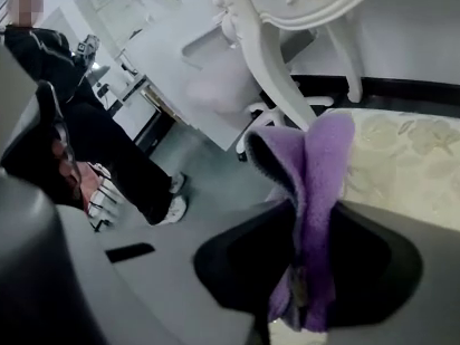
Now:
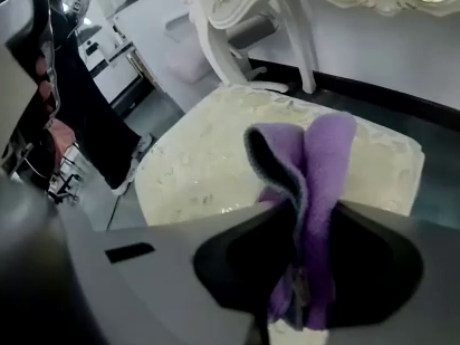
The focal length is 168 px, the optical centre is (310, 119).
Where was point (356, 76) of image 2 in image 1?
[411, 76]
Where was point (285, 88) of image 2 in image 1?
[330, 101]
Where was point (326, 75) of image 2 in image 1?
[376, 79]
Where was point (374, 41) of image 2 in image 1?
[432, 35]
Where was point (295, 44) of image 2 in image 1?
[341, 50]
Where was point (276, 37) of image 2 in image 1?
[309, 46]
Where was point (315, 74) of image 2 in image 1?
[363, 80]
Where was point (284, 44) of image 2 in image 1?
[319, 52]
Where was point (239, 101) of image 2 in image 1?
[399, 138]
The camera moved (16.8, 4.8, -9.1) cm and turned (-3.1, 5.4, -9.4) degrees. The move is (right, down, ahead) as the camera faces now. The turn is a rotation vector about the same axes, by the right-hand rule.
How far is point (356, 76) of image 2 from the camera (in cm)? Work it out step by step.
Same point in image 1: (411, 76)
Lens distortion: too large to triangulate
Depth by eye ≈ 74.3 cm
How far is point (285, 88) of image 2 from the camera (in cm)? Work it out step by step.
Same point in image 1: (330, 101)
Lens distortion: small
Without the rotation = (330, 101) rotated by (3.1, -5.4, 9.4) degrees = (318, 94)
Parallax in x = 318 - 285 = 33 px
Pixels from centre = 318 - 310 = 8 px
Depth = (focal length × move right - pixels from centre × move ahead) / parallax = (168 × 16.8 - 8 × (-9.1)) / 33 = (2822.4 - (-72.8)) / 33 = 2895.2 / 33 = 87.7 cm
